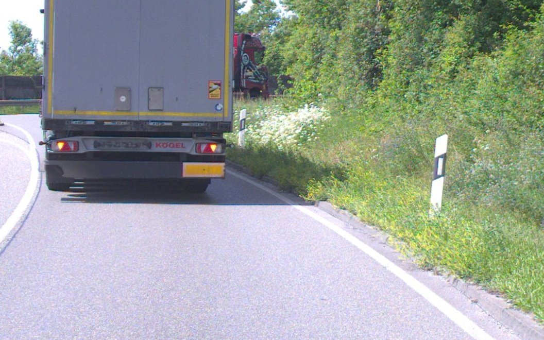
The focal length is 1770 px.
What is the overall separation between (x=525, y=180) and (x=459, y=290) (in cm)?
798

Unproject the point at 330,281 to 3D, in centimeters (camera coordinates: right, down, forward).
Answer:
(49, 92, 1463)

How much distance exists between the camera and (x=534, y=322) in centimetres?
1144

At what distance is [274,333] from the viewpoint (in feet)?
37.3

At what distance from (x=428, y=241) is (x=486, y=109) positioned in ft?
52.9

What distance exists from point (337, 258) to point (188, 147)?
6.99 metres

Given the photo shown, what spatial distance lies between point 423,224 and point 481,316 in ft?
19.1

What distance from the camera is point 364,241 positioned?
1875 cm

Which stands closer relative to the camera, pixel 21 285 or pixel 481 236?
pixel 21 285

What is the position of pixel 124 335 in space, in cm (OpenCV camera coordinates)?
(-93, 104, 1125)

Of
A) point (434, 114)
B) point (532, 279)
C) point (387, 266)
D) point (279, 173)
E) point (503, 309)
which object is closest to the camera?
point (503, 309)

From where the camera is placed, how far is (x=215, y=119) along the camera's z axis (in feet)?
76.7

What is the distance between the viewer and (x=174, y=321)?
11.9m

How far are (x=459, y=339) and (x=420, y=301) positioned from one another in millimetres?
1913

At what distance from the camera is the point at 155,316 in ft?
39.9

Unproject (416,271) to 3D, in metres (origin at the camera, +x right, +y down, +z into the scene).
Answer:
(1.28, 0.89, 15.59)

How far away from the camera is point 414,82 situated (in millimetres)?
39142

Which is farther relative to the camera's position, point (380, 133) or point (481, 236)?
point (380, 133)

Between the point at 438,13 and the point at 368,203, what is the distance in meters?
18.1

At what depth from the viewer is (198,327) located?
38.2 ft

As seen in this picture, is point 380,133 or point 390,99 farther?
point 390,99

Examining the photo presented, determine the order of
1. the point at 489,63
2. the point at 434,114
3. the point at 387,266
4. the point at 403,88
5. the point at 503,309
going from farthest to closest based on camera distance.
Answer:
the point at 403,88 → the point at 434,114 → the point at 489,63 → the point at 387,266 → the point at 503,309

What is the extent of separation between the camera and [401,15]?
42.7 m
